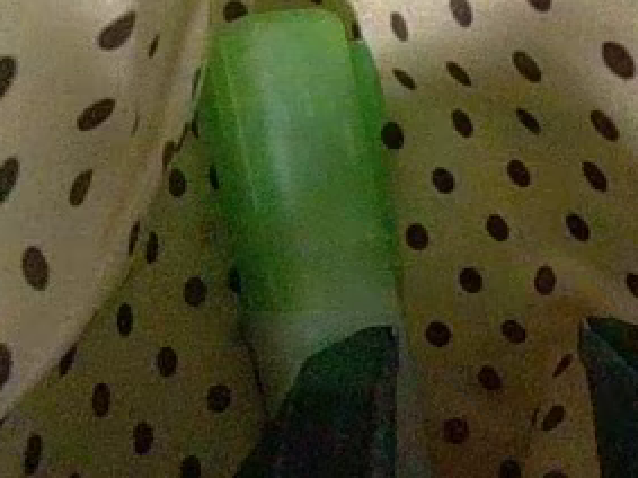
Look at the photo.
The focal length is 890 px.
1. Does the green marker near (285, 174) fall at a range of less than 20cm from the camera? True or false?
True
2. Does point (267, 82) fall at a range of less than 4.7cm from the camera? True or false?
False
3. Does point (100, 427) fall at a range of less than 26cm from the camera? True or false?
True
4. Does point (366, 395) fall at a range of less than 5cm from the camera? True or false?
False
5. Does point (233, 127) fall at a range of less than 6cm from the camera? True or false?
False
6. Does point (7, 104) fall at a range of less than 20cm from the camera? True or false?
True
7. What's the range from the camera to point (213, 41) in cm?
11.5cm
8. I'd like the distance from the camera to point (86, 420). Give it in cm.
10.6cm
